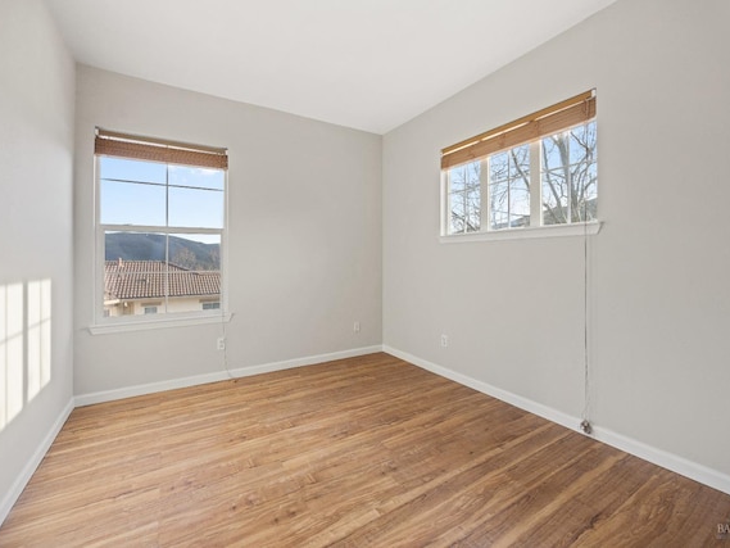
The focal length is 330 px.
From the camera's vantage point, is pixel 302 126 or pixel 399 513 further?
pixel 302 126

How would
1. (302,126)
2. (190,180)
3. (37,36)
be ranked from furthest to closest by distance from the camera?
(302,126) > (190,180) > (37,36)

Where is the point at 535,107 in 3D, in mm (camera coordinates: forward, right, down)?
(2556, 1303, -1280)

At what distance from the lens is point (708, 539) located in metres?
1.45

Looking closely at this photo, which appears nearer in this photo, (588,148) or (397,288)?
(588,148)

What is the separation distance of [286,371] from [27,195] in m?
2.52

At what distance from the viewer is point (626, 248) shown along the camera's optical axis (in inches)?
82.1

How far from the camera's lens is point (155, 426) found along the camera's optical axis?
7.48 ft

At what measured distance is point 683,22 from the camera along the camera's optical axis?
6.15 feet

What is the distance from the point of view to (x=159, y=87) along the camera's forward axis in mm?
2849

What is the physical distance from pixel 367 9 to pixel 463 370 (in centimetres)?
300

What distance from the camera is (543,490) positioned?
1.72 m

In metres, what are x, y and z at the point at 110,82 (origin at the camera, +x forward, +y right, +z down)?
(2.65, -2.15, -1.61)

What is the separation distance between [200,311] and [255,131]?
1.91m

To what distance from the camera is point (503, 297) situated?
9.26 feet

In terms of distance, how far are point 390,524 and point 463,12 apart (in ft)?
9.80

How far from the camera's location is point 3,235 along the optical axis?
1.43 m

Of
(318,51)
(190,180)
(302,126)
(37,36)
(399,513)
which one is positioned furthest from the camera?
(302,126)

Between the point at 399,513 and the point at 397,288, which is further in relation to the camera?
the point at 397,288

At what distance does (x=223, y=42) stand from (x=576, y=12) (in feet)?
8.03

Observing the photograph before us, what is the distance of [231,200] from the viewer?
3.20 m

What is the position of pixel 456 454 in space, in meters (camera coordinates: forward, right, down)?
(2.02, 0.55, 1.11)

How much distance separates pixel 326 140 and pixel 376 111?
0.66 metres
